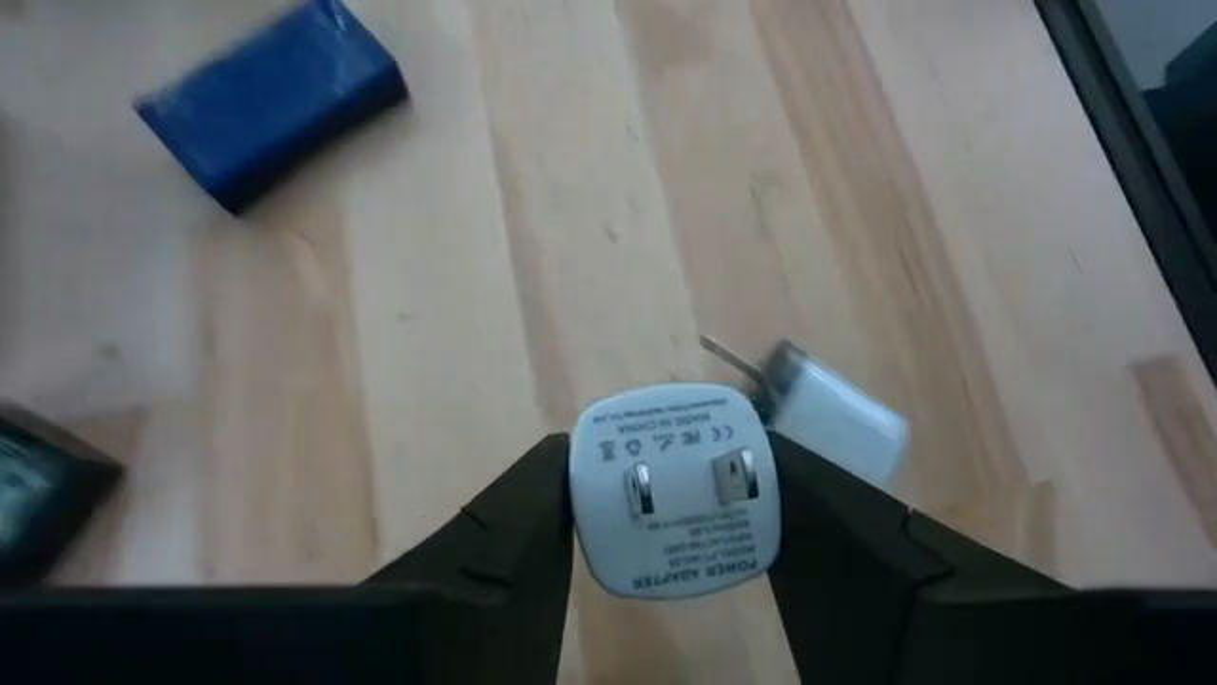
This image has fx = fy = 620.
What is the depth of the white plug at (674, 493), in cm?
8.7
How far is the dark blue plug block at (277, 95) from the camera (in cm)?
16.0
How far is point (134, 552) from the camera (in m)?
0.144
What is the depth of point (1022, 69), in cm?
19.3
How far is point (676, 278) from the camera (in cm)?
16.9
